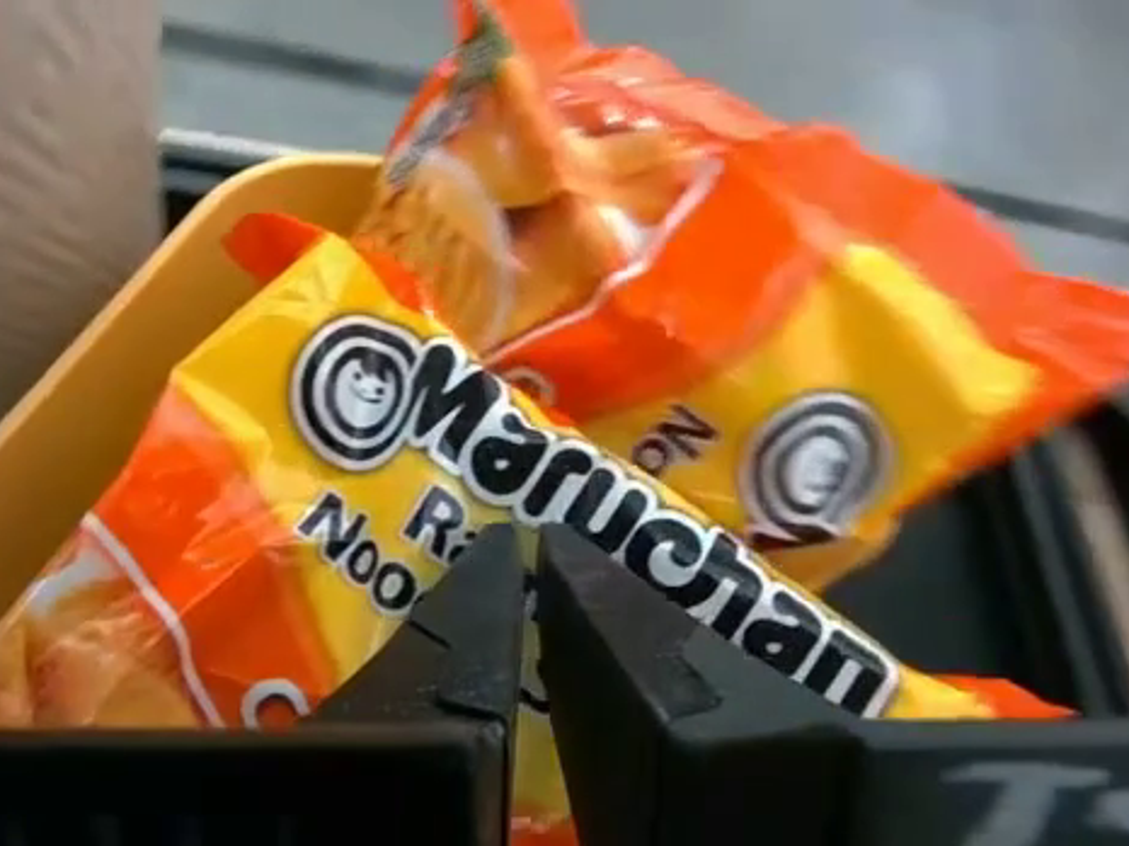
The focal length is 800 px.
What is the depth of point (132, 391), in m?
0.144
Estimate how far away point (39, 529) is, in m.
0.136
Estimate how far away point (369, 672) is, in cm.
6.7
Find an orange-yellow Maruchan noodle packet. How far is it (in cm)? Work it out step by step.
Position in the image: (740, 292)
Edges: (403, 121), (999, 455)
Size in the image = √((999 − 403)² + (455 − 121)²) = 683 px
Physical size ≈ 11.1 cm
Depth = focal length × physical size / size in the image = 800 × 11.1 / 683 = 13.0 cm
